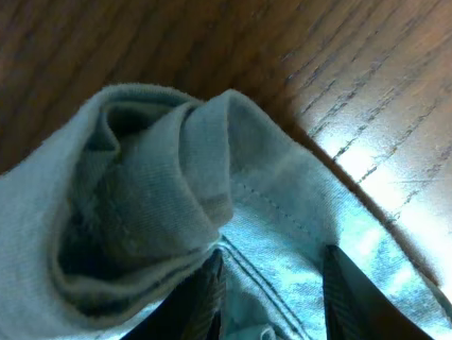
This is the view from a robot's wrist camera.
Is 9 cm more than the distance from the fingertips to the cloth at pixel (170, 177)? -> yep
